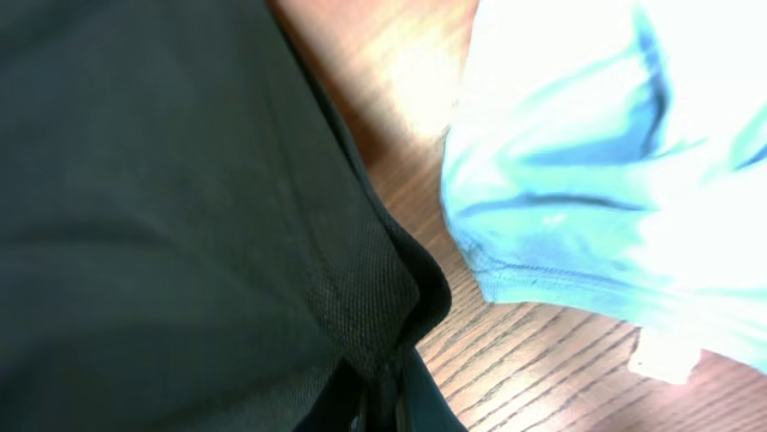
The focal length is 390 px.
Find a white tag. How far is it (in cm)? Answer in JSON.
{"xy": [665, 353], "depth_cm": 20.2}
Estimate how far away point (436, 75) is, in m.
0.209
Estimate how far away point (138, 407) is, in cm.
23.2
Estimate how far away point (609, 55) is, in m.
0.185
